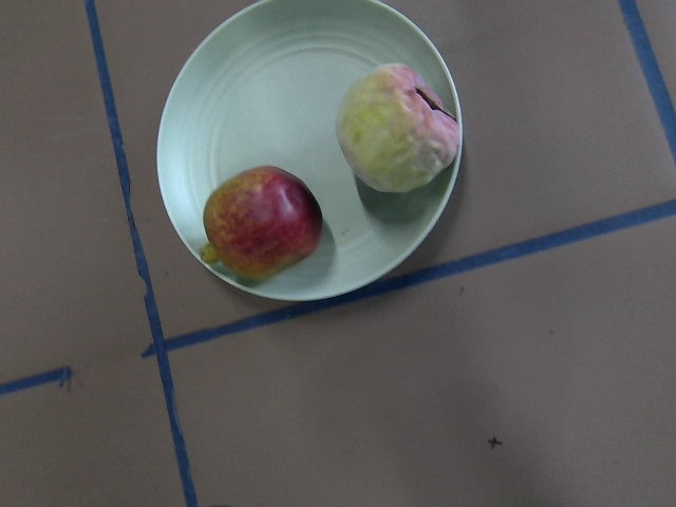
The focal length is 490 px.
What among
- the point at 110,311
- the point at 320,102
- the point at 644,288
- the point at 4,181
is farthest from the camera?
the point at 4,181

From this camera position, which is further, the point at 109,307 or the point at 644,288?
the point at 109,307

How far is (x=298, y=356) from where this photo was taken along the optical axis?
14.75 inches

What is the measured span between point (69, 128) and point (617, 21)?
447 mm

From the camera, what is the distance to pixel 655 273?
1.057 feet

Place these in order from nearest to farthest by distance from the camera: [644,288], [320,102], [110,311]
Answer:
[644,288], [320,102], [110,311]

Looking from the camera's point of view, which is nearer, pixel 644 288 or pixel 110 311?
pixel 644 288

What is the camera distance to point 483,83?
354 millimetres

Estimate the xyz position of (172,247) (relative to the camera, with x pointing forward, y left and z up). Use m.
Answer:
(0.405, 0.138, 0.004)

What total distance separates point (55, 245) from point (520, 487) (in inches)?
16.61

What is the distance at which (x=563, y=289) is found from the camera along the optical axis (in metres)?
0.334

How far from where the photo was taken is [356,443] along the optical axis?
36.1cm

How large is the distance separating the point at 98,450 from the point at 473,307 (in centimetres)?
32.9

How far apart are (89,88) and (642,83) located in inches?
17.39

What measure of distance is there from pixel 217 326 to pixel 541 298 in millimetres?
245

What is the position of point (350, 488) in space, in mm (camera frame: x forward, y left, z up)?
(360, -8, -174)

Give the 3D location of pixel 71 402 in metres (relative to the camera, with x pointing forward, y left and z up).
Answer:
(0.418, 0.230, -0.130)

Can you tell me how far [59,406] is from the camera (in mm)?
420

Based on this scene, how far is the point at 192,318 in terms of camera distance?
0.397m

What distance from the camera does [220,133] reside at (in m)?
0.392

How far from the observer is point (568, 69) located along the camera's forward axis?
34.1 cm

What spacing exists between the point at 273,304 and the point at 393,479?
0.511 feet

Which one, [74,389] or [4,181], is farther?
[4,181]
